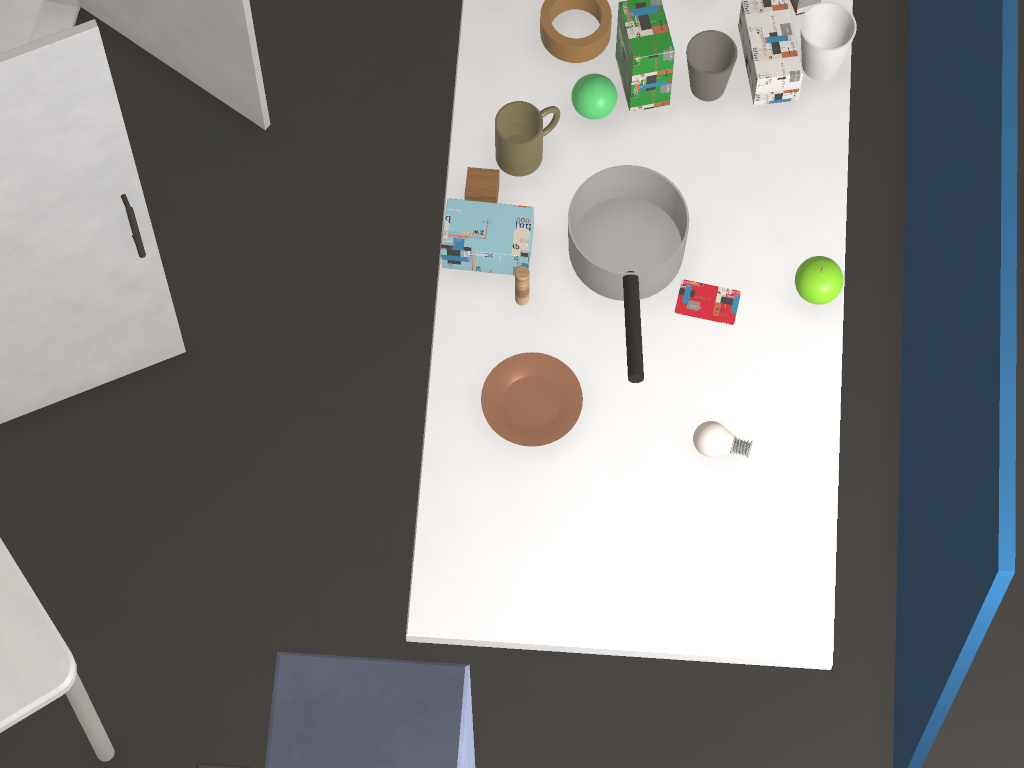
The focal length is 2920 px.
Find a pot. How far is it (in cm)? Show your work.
Position in the image: (628, 242)
Opposite edges: (570, 257), (670, 282)
Apparent size = √((670 - 570)² + (282 - 257)²) = 103 px
True size ≈ 14.6 cm
Distance = focal length × true size / apparent size = 2920 × 14.6 / 103 = 413.9 cm
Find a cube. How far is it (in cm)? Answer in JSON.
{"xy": [482, 185], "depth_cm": 414.8}
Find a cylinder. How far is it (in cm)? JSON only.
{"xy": [522, 285], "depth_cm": 406.3}
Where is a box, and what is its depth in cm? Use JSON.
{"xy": [644, 54], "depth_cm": 409.8}
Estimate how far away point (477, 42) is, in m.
4.290
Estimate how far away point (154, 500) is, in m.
4.703
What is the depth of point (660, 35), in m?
4.110
